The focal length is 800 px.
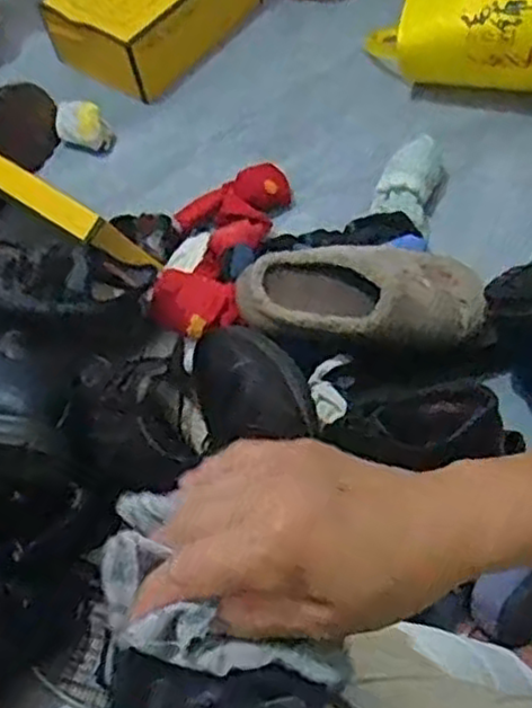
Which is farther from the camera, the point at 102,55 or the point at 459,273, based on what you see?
the point at 102,55

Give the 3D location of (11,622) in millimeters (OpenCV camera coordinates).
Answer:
(-216, 230, 713)

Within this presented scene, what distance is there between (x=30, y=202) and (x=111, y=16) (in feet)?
1.483

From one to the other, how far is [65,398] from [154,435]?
88mm

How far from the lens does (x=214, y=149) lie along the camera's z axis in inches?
45.84

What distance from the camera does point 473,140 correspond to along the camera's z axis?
44.15 inches

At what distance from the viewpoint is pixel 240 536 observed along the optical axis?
0.963 ft

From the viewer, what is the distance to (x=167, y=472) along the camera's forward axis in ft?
2.454

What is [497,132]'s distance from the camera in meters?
1.096

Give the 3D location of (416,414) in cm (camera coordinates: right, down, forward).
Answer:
(13.3, 5.3, 69.2)

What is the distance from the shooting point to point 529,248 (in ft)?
3.603

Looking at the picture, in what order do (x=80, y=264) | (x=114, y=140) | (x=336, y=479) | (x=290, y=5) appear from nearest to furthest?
(x=336, y=479) → (x=80, y=264) → (x=114, y=140) → (x=290, y=5)

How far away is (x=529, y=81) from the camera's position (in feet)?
3.344

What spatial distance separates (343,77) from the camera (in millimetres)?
1203

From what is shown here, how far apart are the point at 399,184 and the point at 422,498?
73.6 cm

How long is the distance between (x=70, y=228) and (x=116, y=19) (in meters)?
0.473

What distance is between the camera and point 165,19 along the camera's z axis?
1.151 meters

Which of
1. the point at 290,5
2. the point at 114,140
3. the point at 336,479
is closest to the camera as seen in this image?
the point at 336,479

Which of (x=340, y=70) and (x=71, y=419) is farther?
(x=340, y=70)

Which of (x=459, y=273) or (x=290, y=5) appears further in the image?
(x=290, y=5)

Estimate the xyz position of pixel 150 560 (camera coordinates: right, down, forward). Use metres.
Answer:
(-0.045, 0.082, 0.324)

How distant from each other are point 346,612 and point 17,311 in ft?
1.982

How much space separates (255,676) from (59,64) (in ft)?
3.608
